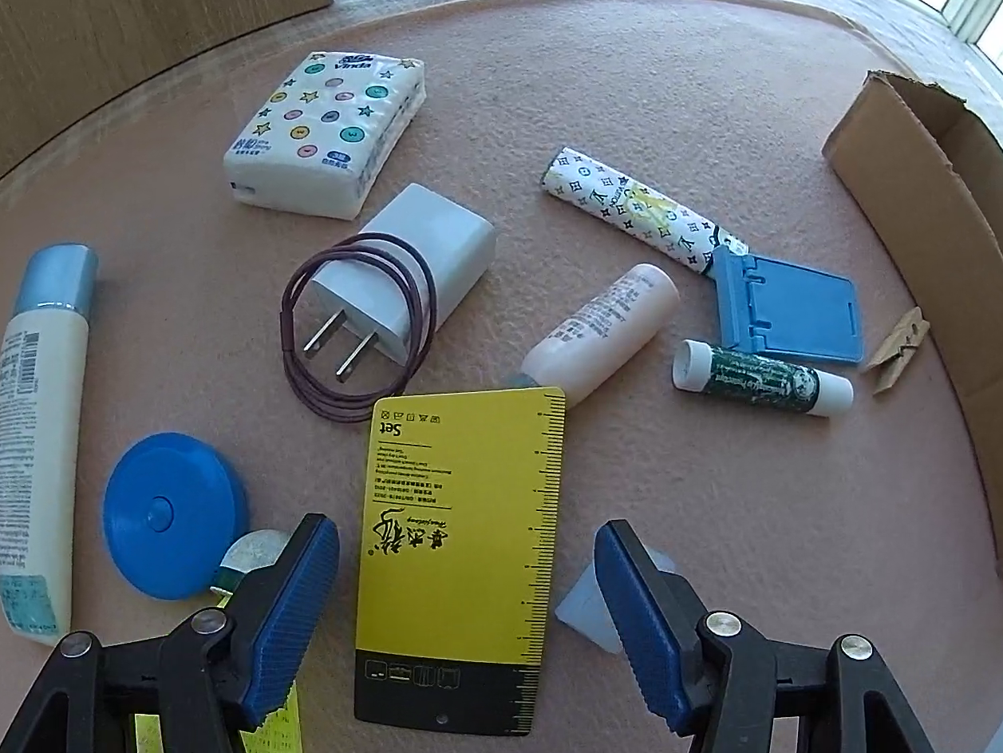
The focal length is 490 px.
| width across the yellow ruler card at (462, 469) | 4.9 cm |
| the yellow ruler card at (462, 469) observed depth | 12.2 cm |
